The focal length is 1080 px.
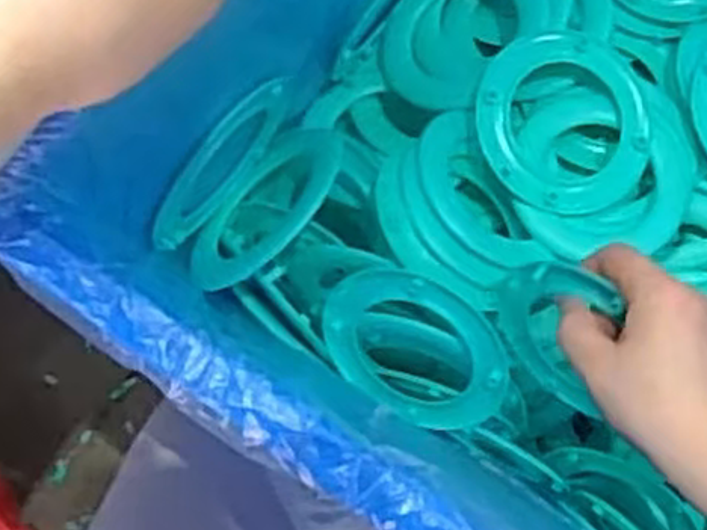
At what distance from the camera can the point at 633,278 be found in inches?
19.11

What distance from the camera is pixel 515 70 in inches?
23.79

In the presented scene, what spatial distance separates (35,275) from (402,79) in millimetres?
344

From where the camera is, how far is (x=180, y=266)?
0.591 meters

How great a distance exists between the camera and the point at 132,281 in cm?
37.2

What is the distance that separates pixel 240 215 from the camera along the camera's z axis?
621 millimetres

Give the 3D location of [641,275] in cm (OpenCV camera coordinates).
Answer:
(13.3, 0.4, 48.2)

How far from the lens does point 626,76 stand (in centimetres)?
61.8

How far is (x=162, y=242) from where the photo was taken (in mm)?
557

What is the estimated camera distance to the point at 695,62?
2.085 feet

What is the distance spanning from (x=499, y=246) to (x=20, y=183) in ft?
0.978

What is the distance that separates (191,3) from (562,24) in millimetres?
364

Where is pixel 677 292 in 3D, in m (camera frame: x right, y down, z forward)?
(0.148, 0.012, 0.473)

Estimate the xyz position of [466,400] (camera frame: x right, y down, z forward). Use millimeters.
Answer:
(64, 74, 590)

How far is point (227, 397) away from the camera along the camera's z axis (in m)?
0.363
